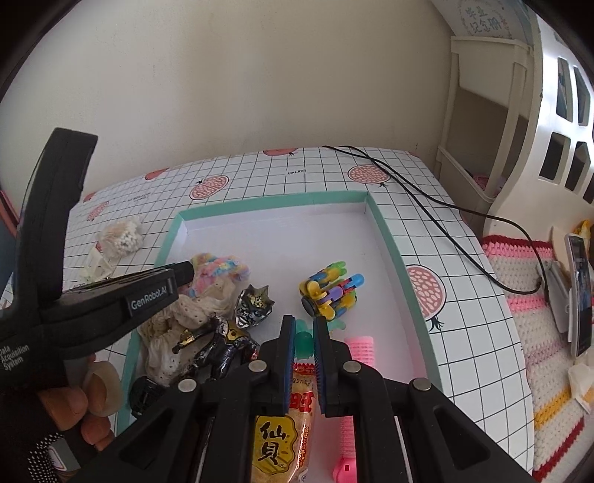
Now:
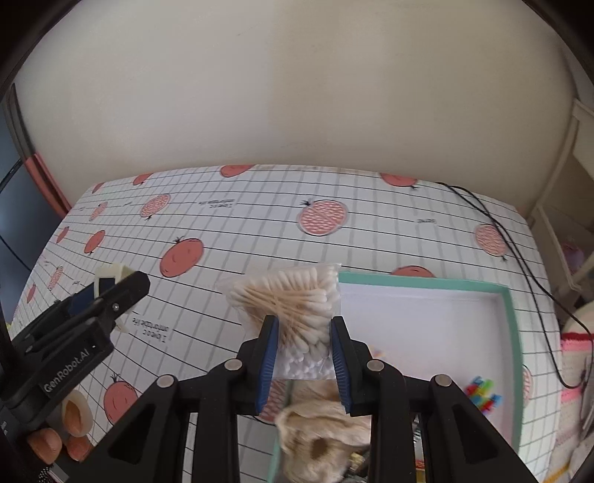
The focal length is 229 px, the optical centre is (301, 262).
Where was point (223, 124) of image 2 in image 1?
[147, 140]
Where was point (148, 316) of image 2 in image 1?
[83, 280]
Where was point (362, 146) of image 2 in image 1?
[253, 135]
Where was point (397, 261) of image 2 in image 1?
hidden
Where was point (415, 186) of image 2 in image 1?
[294, 152]
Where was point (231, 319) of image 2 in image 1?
[133, 263]
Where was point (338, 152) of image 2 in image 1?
[235, 144]
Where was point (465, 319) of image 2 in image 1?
[325, 228]
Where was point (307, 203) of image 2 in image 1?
[200, 182]
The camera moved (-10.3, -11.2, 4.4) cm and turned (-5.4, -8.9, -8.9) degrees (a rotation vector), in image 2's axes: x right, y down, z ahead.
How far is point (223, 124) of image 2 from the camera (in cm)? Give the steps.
Match in image 1: (147, 140)
Lens distortion: too large to triangulate
Estimated depth ≈ 38.4 cm
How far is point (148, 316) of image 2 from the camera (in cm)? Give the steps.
Match in image 1: (83, 280)
Lens distortion: too large to triangulate
Estimated depth ≈ 23.2 cm
